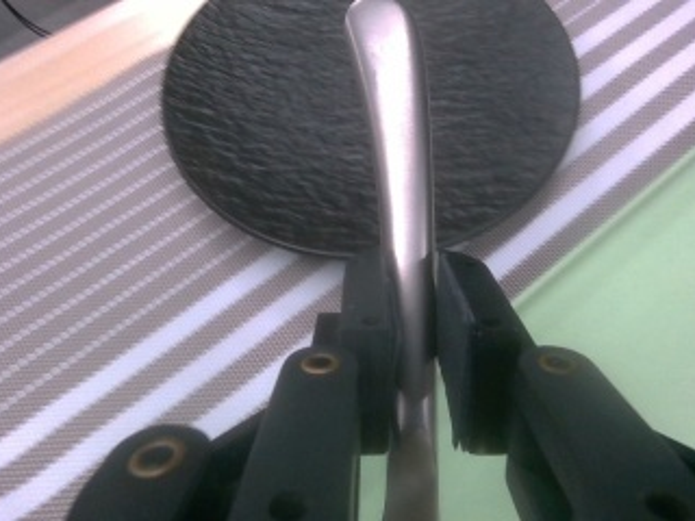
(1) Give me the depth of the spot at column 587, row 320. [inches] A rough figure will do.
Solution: 8
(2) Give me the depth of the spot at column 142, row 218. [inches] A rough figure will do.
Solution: 9
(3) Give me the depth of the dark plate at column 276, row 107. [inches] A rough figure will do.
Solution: 10
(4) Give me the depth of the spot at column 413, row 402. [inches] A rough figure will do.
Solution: 4
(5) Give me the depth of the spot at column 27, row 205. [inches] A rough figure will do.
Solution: 10
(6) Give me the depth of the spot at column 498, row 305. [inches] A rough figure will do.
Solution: 3
